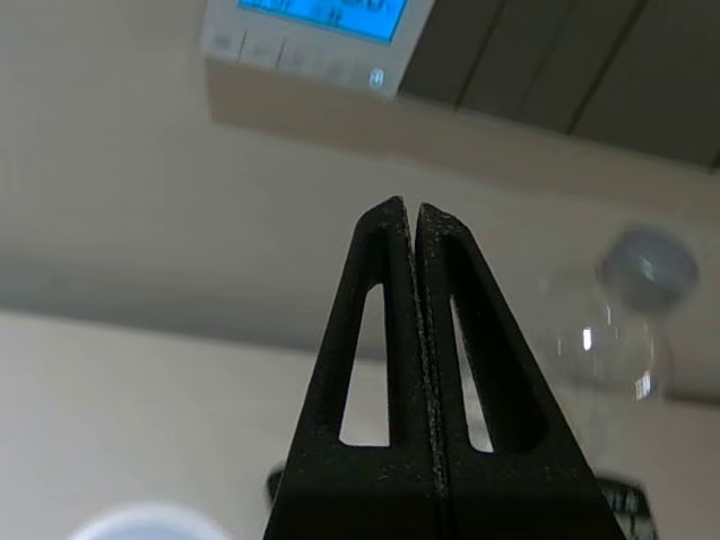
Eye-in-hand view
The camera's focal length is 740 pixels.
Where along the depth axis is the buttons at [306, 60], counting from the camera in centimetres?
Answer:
30.8 cm
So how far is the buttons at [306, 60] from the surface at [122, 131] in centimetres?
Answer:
10.1 cm
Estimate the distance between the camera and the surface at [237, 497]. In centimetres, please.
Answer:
36.9 cm
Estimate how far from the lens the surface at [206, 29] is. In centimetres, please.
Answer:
29.5 cm
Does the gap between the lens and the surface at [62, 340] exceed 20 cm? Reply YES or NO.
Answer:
YES
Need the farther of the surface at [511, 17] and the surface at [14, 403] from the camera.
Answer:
the surface at [14, 403]
